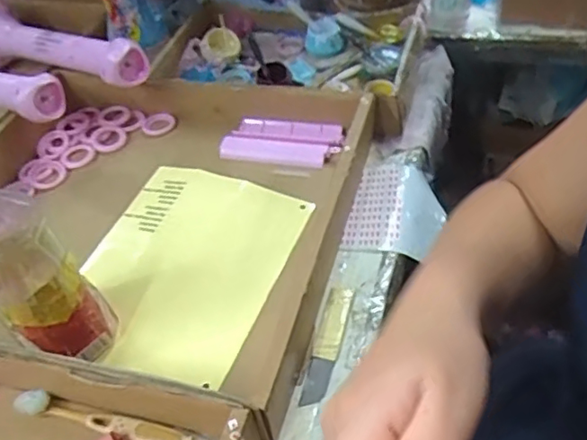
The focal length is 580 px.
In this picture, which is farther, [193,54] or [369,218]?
[193,54]

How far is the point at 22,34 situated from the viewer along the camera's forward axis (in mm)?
685

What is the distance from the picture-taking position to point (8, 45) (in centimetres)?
72.0

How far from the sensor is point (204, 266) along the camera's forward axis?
0.52 metres

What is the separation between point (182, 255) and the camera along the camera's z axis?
52.3cm

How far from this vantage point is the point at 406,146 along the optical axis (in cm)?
59.7

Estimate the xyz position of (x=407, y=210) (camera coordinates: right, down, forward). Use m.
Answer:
(0.105, -0.009, 0.535)

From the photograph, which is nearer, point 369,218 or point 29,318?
point 29,318

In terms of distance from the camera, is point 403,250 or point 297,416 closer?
point 297,416

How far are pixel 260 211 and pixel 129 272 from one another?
0.13 meters

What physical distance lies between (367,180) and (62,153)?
333 millimetres

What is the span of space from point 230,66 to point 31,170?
0.26 m

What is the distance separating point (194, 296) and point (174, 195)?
0.351ft

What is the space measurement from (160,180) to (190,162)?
39mm

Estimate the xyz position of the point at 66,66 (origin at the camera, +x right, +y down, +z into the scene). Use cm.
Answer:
(-25.2, -17.0, 65.1)

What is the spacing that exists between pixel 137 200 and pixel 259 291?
15.0 cm

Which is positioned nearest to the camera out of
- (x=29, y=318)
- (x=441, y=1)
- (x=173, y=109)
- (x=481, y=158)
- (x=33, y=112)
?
(x=29, y=318)

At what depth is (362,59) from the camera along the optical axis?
27.15 inches

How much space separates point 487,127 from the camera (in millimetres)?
986

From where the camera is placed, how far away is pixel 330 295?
47.7 centimetres

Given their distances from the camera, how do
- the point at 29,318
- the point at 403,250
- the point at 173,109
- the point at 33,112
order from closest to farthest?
1. the point at 29,318
2. the point at 403,250
3. the point at 33,112
4. the point at 173,109

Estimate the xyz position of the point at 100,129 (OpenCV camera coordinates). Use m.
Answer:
(-0.215, -0.100, 0.652)

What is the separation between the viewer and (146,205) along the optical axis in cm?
55.7
